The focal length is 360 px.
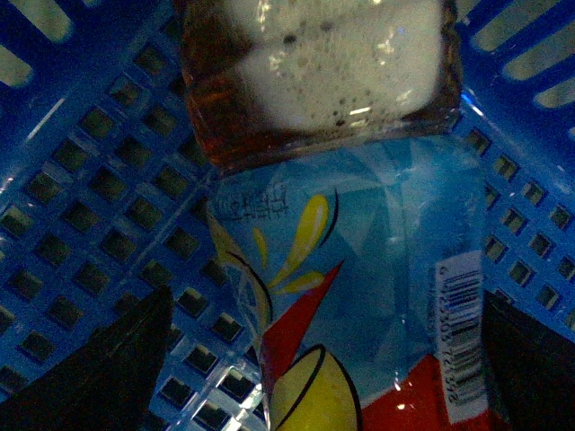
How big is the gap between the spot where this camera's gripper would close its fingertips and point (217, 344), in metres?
0.05

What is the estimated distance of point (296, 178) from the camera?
6.6 centimetres

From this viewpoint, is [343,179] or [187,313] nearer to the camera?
[343,179]

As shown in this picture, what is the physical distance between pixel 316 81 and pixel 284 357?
5.6 cm

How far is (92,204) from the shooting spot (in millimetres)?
125

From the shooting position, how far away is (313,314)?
2.79 inches

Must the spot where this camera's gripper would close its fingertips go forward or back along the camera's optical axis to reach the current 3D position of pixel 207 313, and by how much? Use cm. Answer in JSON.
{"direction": "forward", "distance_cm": 3.0}

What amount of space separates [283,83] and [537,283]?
0.15 metres

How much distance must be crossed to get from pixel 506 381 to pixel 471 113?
4.15 inches

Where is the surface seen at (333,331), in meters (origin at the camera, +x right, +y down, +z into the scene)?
(0.009, 0.022, 0.070)

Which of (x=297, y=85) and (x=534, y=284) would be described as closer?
(x=297, y=85)

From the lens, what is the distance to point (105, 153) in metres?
0.12

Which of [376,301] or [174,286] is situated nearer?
[376,301]

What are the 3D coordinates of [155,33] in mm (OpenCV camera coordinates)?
(-45, -64, 122)

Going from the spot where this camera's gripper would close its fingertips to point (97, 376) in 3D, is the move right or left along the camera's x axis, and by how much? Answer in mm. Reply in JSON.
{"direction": "left", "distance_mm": 44}

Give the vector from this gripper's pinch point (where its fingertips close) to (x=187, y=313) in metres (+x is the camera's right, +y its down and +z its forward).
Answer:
(-0.044, 0.012, 0.029)

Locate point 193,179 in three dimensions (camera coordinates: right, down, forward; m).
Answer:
(-0.034, -0.015, 0.128)

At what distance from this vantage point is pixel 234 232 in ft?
0.25

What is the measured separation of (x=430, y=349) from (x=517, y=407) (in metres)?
0.03

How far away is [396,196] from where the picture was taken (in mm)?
65

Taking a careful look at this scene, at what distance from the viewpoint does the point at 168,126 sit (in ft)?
0.41

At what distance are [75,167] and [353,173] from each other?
0.343 ft

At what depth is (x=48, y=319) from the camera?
0.405ft

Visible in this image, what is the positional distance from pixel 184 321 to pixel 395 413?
0.08 m

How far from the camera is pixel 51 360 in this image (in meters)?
0.12
